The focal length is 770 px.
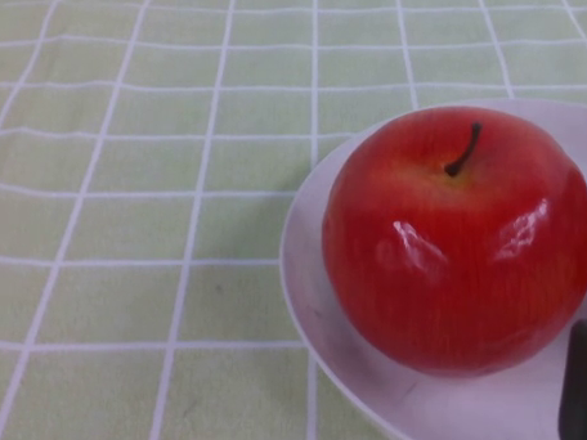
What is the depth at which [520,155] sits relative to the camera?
0.218 m

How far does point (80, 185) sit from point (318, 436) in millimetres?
159

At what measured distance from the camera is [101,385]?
26.0 cm

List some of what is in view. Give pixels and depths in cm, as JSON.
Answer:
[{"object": "stemmed apple", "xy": [461, 239], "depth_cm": 20.4}, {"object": "white plate", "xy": [314, 320], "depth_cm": 27.3}]

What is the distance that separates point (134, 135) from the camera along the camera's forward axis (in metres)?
0.361

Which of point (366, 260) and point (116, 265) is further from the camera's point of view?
point (116, 265)

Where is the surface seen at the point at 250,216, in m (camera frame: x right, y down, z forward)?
(-0.018, -0.001, 0.317)

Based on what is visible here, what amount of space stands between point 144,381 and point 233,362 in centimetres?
2.9

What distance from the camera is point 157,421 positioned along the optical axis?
24.8 cm

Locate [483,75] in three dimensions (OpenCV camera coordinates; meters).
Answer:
(0.096, -0.073, 0.389)

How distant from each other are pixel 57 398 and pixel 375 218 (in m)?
0.122

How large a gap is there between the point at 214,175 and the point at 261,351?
9.9cm

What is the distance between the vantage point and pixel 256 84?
1.278 feet

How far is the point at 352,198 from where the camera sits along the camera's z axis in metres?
0.221

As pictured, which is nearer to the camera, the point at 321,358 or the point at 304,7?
the point at 321,358

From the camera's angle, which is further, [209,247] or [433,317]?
[209,247]

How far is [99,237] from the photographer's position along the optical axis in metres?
0.312

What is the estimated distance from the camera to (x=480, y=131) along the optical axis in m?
0.225
